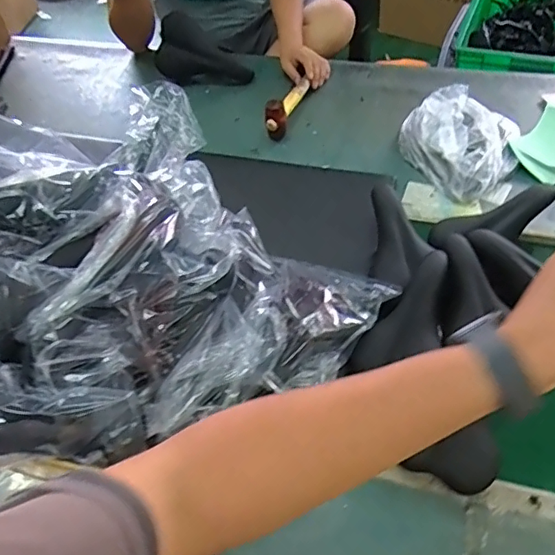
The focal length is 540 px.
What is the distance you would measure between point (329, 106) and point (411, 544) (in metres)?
1.038

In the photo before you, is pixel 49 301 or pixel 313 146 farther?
pixel 313 146

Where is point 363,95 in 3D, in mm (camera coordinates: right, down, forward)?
(224, -472, 1405)

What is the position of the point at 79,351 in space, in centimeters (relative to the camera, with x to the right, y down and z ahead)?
(-27.2, 10.2, 74.6)

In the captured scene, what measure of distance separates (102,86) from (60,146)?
735mm

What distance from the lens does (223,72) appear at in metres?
1.515

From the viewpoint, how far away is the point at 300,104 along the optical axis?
1406 mm

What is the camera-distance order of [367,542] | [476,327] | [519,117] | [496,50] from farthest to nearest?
[496,50] → [519,117] → [367,542] → [476,327]

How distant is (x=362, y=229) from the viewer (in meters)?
1.064

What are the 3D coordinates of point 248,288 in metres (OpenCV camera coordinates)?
(-0.047, 0.018, 0.877)

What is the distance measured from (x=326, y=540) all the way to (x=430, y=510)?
0.164 m

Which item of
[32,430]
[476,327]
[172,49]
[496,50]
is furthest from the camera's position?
[496,50]

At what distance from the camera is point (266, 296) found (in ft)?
2.891

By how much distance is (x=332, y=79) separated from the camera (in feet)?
4.799

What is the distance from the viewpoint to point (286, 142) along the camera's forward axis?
1328 millimetres

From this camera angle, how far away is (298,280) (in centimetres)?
98.3

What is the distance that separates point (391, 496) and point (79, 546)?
617mm

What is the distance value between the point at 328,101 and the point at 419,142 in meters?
0.304

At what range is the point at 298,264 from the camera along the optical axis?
3.406 ft

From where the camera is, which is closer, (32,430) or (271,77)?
(32,430)

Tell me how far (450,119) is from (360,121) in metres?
0.229

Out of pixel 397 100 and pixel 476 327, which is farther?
pixel 397 100

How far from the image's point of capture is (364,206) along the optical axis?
107.3cm
